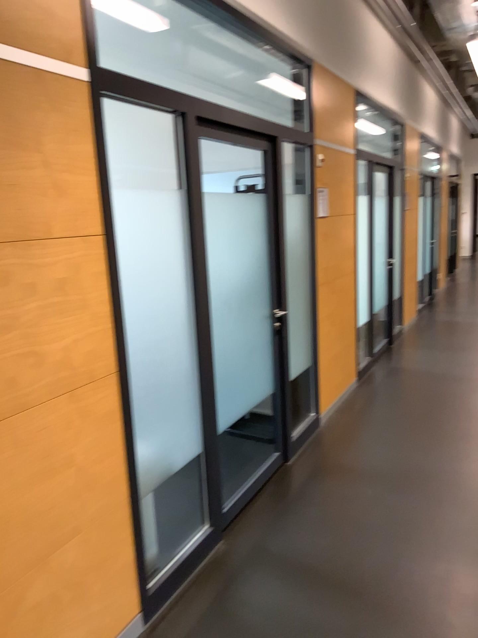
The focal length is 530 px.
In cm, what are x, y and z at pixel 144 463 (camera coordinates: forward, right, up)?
(217, -38, -62)

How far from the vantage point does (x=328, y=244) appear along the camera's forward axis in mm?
4312

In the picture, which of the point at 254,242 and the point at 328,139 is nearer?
the point at 254,242

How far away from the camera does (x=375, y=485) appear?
3.14 metres

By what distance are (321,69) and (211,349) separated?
8.20 feet

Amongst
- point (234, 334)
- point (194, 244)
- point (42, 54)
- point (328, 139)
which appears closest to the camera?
point (42, 54)

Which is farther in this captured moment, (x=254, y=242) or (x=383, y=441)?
(x=383, y=441)

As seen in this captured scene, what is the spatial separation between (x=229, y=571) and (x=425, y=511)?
114cm

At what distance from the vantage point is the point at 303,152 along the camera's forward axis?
3.83 meters

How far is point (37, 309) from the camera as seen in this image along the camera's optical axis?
1.63 metres

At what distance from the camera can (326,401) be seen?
4.44 m

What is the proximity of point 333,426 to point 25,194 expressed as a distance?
3.09 m

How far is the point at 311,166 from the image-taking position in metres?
3.86

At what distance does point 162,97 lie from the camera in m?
2.18

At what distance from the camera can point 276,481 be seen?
3268mm

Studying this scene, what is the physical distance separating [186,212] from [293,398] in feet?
6.02

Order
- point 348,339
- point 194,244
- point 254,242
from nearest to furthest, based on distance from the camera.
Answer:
point 194,244, point 254,242, point 348,339

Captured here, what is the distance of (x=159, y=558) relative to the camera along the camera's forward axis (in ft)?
8.38

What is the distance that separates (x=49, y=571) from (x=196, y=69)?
3878mm

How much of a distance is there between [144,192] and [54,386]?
889 mm

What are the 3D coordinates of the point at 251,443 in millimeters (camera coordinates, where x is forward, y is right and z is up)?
(3695, 95, -920)

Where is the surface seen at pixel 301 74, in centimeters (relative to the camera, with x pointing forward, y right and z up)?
(387, 46, 173)

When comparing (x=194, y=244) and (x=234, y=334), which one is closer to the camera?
(x=194, y=244)
